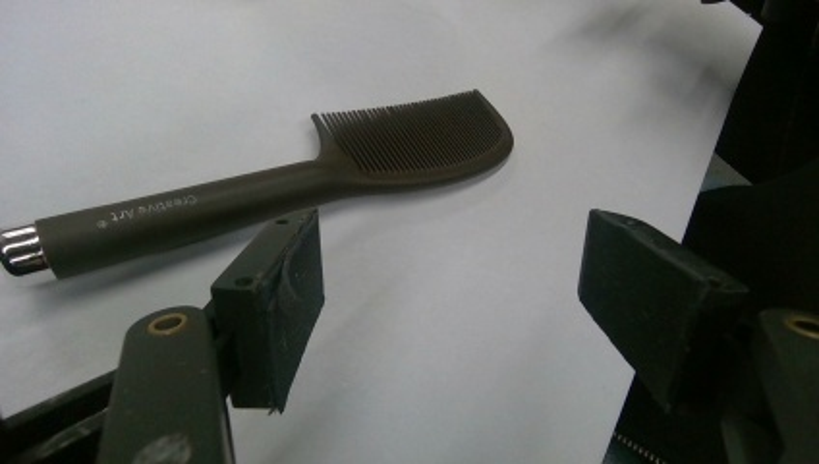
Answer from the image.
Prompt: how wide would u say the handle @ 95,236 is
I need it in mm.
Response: approx. 19 mm

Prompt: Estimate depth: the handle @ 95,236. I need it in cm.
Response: approx. 12.8 cm

